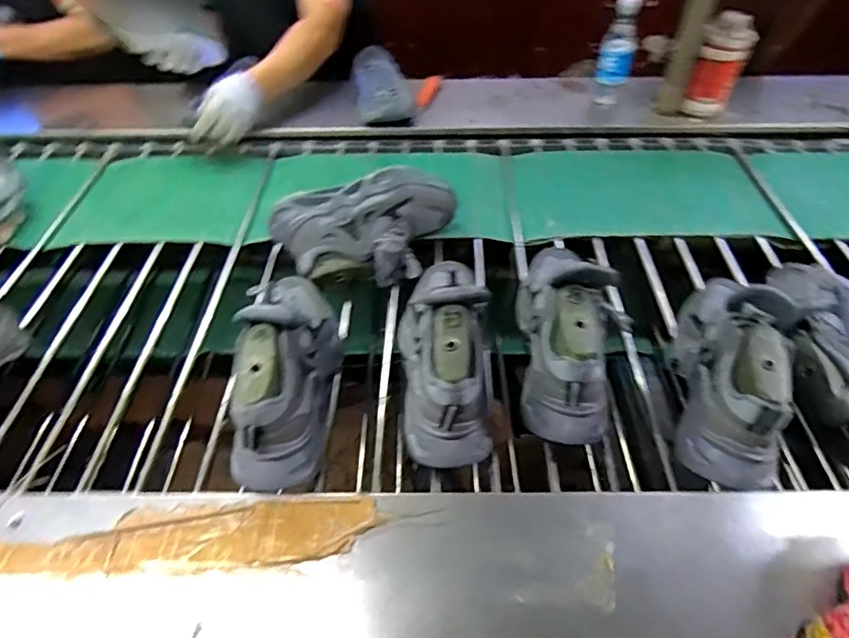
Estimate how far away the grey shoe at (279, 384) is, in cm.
68.2
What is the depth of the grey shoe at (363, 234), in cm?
88.5
